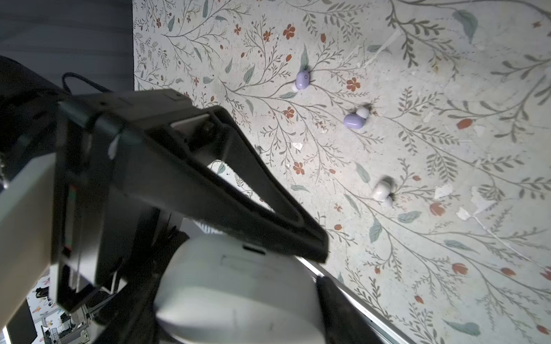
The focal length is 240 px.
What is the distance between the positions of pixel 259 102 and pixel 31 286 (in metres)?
0.31

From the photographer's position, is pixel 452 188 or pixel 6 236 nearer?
pixel 6 236

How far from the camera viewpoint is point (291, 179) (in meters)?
0.36

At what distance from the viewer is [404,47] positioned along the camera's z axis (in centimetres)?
23.9

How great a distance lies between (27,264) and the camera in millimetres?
76

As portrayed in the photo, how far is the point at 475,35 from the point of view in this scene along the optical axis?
0.21 metres

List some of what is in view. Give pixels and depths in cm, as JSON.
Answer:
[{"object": "white earbud", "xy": [382, 191], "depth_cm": 27.3}, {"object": "white oval charging case", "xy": [244, 299], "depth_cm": 7.2}]

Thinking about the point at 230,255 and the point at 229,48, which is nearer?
the point at 230,255

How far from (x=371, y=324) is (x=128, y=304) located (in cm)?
34.6

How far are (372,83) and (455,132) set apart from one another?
0.08m

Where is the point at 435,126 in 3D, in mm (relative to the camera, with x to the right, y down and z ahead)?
(146, -41, 243)

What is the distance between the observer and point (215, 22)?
0.36 meters

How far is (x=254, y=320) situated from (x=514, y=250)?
0.27 m

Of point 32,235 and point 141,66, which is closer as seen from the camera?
point 32,235

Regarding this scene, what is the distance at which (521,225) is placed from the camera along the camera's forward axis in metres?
0.23

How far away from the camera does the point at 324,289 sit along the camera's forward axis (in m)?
0.09

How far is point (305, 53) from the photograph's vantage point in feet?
0.96

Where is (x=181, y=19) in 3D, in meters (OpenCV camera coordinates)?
(-0.180, -0.269, 0.412)
